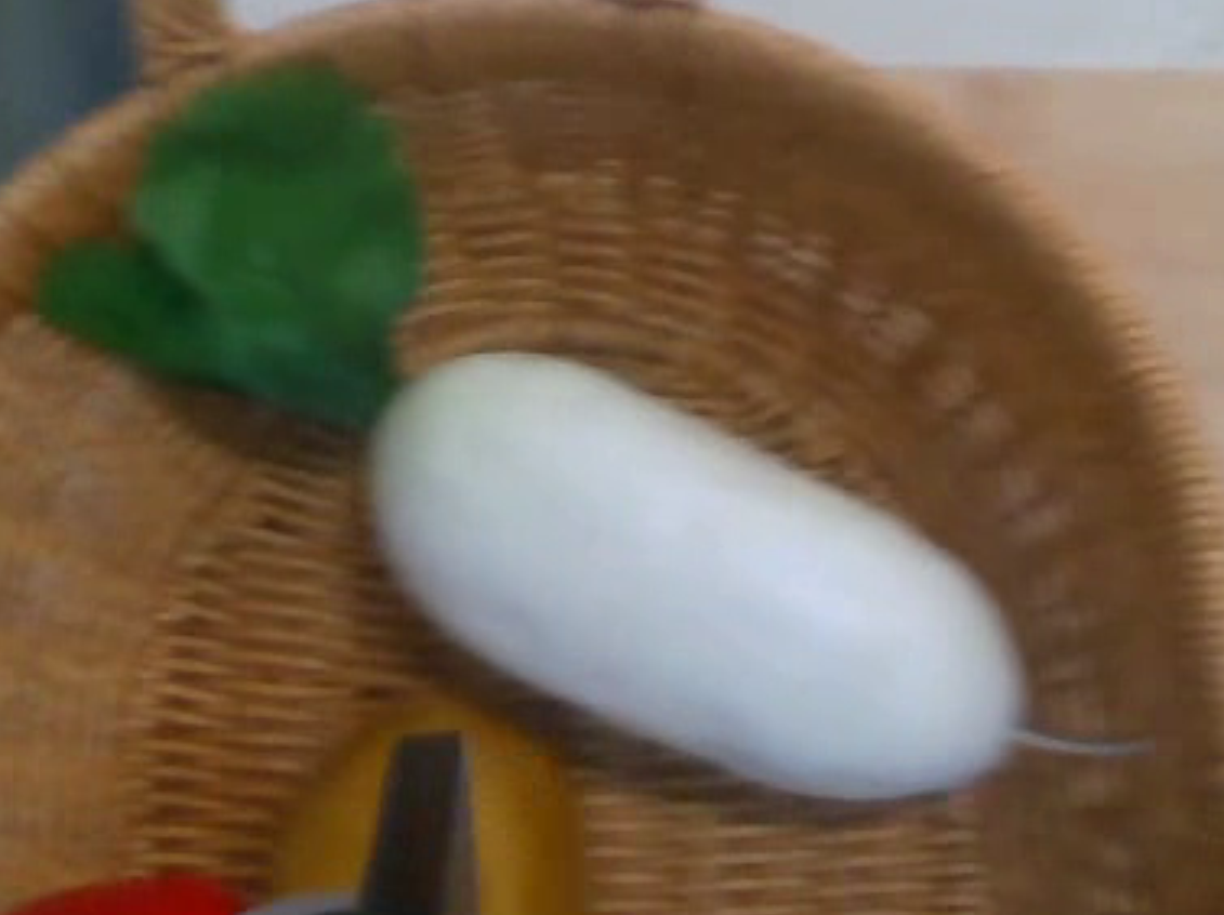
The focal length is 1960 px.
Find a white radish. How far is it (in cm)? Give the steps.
Pixel: (621, 556)
Endpoints: (373, 436), (1008, 740)
Apparent size = sqrt((1008 - 373)^2 + (740 - 436)^2) = 704 px
Real size: about 13.0 cm
Distance = focal length * real size / apparent size = 1960 * 13.0 / 704 = 36.2 cm
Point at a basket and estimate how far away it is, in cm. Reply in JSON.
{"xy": [73, 621], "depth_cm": 41.2}
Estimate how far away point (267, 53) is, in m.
0.380
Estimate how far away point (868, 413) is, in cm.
39.5
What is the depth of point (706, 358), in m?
0.410
